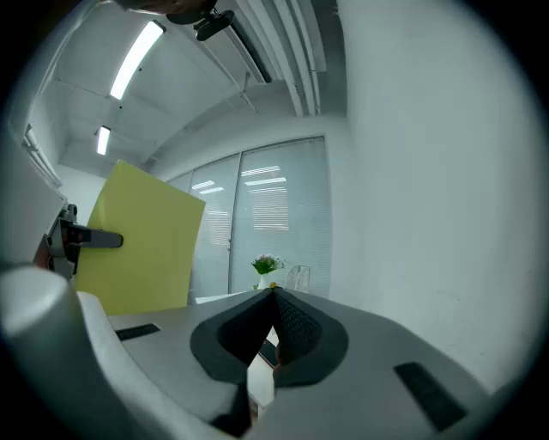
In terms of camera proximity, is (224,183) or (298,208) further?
(224,183)

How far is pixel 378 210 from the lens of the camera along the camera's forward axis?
2.406 ft

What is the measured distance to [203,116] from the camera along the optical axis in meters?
2.248

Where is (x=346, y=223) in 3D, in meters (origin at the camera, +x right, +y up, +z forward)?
(0.647, -0.045, 1.094)

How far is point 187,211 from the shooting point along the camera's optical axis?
0.270m

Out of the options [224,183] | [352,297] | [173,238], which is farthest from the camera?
[224,183]

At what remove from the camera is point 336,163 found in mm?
1235

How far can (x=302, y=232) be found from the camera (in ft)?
4.058

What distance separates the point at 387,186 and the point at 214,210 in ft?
6.081

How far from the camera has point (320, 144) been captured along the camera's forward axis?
1.357 meters

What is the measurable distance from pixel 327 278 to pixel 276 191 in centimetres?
103.3

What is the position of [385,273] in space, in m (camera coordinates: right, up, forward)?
(0.624, -0.310, 0.569)

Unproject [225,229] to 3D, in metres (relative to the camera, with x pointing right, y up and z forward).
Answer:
(-0.631, -0.139, 1.571)

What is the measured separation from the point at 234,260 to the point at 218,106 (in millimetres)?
2997

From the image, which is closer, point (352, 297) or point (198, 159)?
point (352, 297)

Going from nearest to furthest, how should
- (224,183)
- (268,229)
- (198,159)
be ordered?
(268,229) < (224,183) < (198,159)

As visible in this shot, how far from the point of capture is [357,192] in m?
1.106

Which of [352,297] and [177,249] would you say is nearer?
[177,249]

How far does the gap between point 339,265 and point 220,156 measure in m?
2.181

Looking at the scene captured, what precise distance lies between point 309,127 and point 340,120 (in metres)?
0.428

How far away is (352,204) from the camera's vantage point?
110.2 centimetres

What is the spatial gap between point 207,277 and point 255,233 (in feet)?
3.089

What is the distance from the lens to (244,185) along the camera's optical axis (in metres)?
1.615
